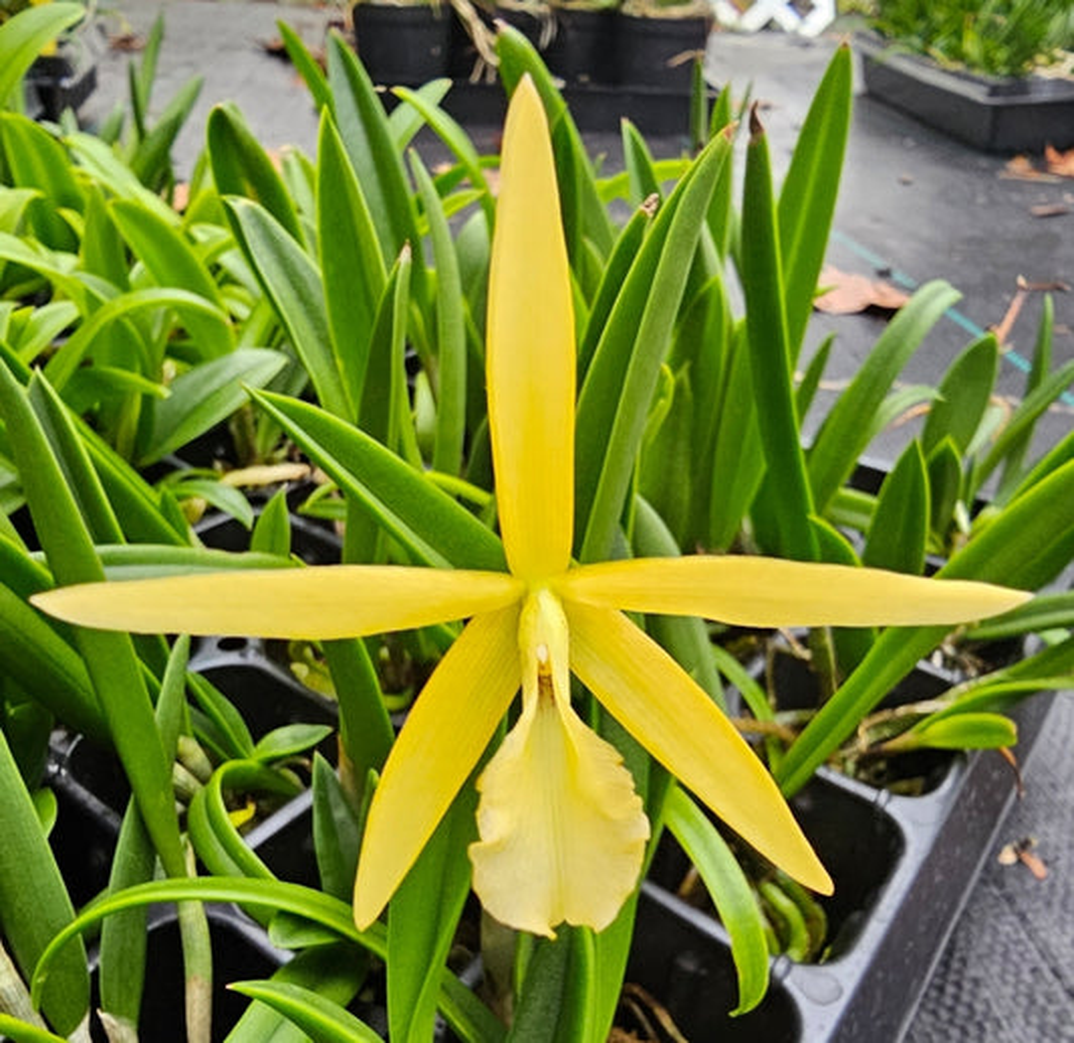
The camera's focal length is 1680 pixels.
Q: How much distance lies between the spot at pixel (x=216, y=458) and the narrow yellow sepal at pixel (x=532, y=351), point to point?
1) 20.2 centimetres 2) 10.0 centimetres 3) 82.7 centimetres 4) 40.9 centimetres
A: 1
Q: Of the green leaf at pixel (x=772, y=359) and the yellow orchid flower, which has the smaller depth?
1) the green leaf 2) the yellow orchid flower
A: 2
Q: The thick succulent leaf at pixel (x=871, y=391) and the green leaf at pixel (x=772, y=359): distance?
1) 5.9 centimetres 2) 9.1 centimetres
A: 1
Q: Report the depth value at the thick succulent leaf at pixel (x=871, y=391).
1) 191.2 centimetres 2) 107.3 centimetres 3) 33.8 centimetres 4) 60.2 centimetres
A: 3
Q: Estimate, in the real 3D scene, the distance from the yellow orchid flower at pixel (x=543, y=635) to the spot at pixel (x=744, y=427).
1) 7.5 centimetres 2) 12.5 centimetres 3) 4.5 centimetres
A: 2
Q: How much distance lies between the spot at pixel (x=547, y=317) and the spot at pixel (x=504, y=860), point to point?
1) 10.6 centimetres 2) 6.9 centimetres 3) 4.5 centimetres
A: 2
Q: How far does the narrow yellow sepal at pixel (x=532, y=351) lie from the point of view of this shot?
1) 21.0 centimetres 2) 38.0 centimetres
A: 1
